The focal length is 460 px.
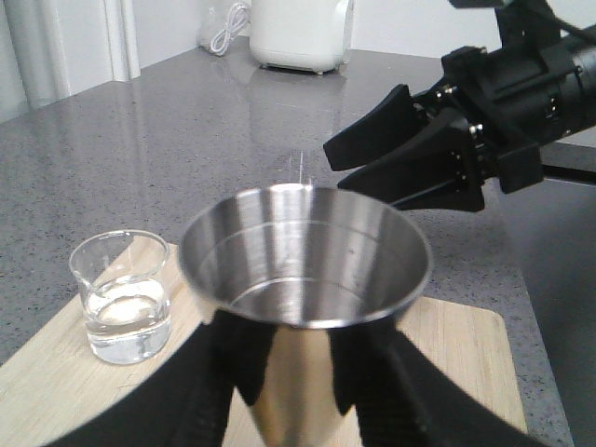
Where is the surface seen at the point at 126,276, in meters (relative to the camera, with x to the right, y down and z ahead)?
(-0.091, 0.038, 0.243)

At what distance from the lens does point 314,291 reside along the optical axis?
0.11 meters

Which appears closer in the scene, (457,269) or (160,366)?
(160,366)

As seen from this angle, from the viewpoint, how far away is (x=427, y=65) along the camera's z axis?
1.15m

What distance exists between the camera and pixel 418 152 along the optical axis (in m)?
0.24

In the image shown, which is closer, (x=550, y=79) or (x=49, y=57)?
(x=550, y=79)

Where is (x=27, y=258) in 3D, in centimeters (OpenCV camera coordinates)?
(-21.3, 4.2, 36.4)

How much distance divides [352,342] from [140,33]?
0.94m

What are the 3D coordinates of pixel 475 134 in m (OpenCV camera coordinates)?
(0.088, -0.035, 0.231)

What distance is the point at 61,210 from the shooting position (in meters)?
0.43

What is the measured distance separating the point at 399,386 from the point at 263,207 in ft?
0.16

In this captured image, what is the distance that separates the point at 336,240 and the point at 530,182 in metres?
0.15

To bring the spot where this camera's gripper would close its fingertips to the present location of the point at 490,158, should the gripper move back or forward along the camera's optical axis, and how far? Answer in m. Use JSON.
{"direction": "forward", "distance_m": 0.114}

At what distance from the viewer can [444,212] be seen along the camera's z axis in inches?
19.09

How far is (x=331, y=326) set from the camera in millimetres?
69

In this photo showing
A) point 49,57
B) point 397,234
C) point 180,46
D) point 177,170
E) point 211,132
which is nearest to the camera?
point 397,234

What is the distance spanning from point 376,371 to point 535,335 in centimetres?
28.5

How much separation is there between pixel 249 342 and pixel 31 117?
0.68 metres

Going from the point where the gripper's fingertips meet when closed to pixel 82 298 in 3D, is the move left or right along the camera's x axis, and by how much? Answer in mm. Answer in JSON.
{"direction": "left", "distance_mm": 110}

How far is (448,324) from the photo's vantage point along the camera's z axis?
1.014 feet

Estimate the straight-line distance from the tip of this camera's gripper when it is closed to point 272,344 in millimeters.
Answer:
45

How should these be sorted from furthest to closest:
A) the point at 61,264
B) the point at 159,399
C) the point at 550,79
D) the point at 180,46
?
the point at 180,46 → the point at 61,264 → the point at 550,79 → the point at 159,399

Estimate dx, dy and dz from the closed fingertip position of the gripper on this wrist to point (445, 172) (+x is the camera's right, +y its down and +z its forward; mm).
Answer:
(80, -50, 133)

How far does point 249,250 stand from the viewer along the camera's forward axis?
0.354 ft

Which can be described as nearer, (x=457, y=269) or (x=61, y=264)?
(x=61, y=264)

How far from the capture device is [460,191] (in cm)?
24.4

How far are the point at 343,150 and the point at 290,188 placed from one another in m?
0.22
